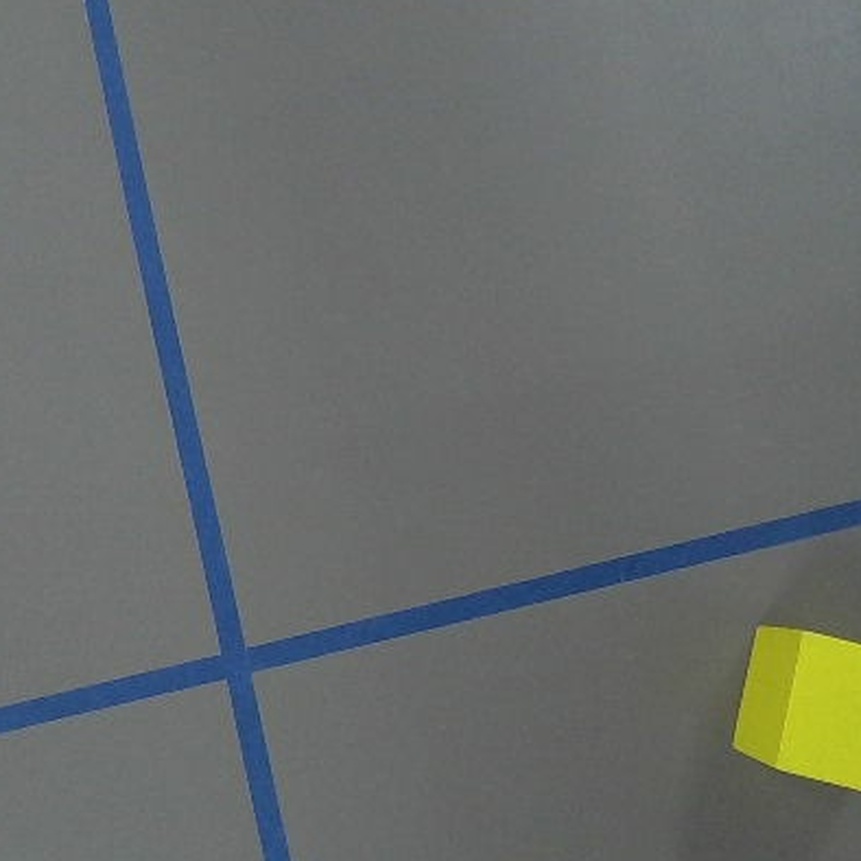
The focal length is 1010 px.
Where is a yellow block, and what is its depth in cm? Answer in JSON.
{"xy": [838, 711], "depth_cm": 35.6}
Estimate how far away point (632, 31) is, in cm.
44.3
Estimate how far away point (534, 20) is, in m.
0.444
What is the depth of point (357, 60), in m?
0.443
